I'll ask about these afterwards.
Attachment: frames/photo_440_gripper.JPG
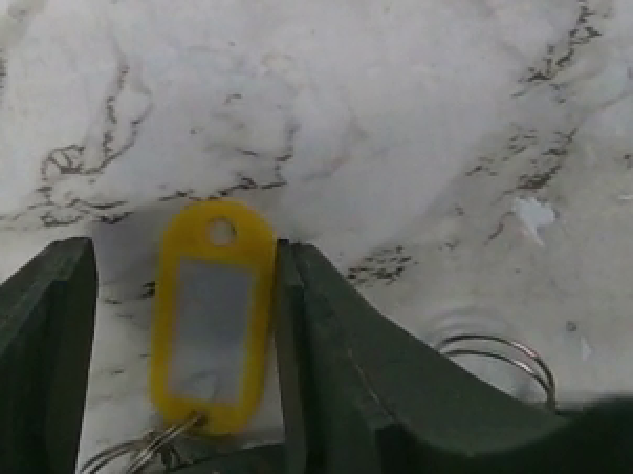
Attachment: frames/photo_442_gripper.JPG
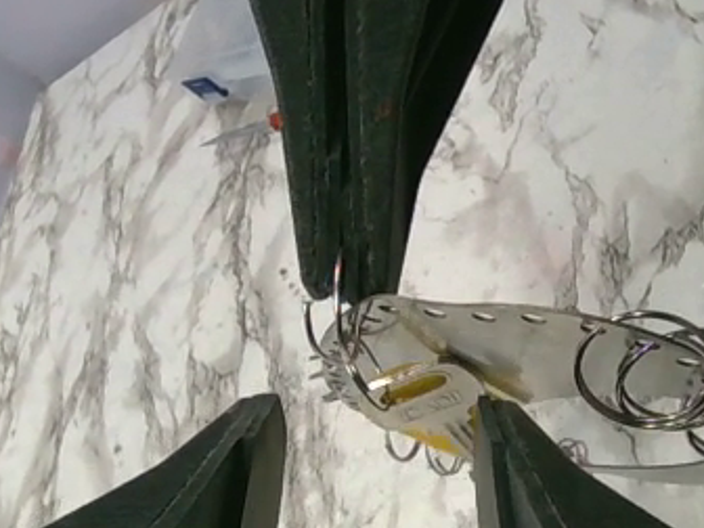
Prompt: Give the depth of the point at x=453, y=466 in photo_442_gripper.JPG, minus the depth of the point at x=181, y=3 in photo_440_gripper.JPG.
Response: 22.6 cm

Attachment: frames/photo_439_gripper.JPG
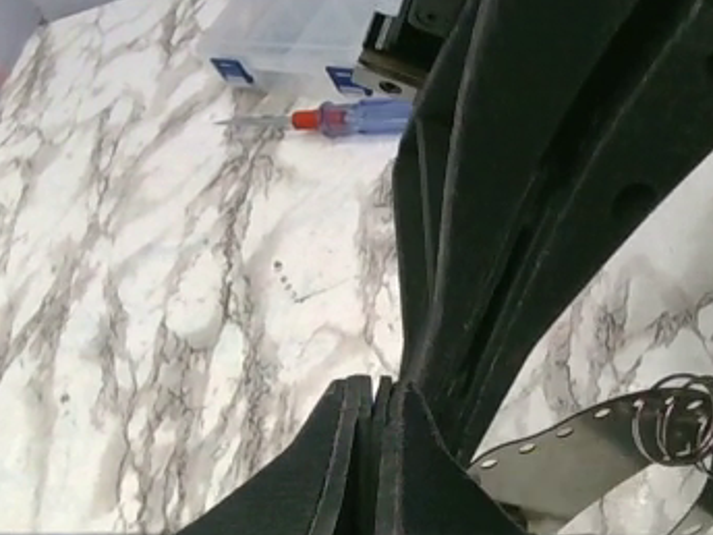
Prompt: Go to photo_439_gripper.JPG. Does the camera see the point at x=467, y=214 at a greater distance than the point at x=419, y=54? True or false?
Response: false

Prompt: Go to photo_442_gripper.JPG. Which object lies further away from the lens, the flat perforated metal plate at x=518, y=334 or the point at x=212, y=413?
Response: the point at x=212, y=413

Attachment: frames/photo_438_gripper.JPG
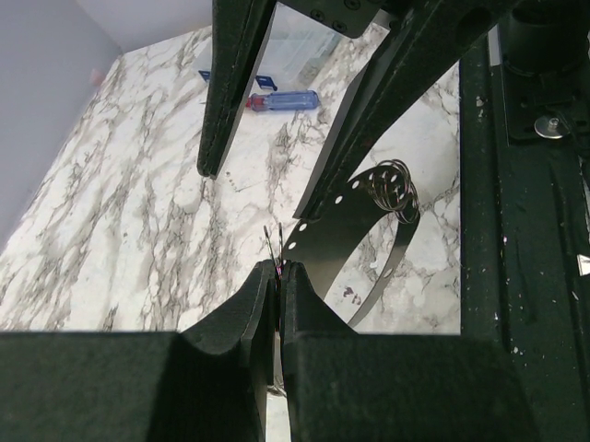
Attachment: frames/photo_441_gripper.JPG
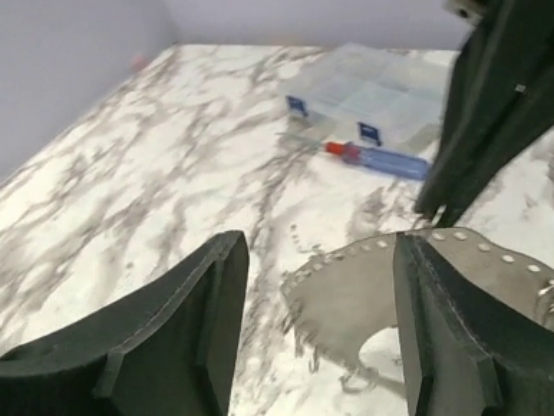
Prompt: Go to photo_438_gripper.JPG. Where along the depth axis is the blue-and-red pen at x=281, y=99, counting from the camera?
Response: about 47.0 cm

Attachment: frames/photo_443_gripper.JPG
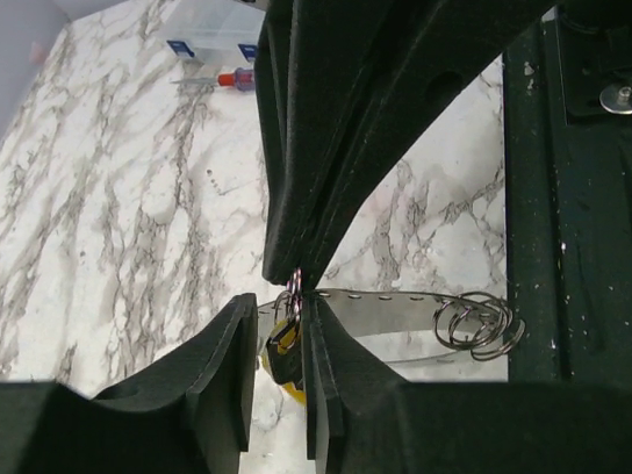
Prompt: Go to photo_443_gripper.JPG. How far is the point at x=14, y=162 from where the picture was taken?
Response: about 63.3 cm

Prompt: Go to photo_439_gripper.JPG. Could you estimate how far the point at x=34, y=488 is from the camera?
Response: about 50.6 cm

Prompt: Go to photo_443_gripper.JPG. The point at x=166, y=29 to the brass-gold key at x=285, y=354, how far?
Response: about 51.7 cm

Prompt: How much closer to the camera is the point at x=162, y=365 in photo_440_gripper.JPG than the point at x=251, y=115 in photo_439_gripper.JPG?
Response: 46.1 cm

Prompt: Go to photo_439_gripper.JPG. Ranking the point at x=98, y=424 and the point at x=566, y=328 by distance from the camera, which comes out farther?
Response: the point at x=98, y=424

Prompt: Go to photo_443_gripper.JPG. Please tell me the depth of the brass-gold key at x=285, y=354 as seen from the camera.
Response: about 14.1 cm

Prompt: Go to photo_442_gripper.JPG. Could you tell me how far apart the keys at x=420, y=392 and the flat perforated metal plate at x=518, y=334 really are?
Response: about 2.1 cm

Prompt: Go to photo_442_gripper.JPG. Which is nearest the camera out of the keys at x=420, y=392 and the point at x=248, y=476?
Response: the point at x=248, y=476

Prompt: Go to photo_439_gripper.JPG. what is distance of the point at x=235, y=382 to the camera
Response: about 47.7 cm

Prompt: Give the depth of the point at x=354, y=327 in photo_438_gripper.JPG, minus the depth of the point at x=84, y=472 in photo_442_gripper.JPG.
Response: -25.3 cm

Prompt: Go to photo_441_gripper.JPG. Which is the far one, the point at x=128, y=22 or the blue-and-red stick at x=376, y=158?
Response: the point at x=128, y=22

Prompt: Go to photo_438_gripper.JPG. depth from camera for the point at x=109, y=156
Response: about 60.6 cm

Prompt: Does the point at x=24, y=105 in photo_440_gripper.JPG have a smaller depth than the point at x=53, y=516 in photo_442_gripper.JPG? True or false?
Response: true

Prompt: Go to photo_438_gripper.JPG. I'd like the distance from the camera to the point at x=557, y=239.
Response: about 27.9 cm

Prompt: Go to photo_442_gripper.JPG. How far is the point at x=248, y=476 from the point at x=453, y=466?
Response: about 25.3 cm

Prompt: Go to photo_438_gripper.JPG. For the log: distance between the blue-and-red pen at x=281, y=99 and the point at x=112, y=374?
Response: about 47.3 cm

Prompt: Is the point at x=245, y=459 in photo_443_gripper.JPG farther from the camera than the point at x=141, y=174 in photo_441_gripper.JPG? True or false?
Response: false

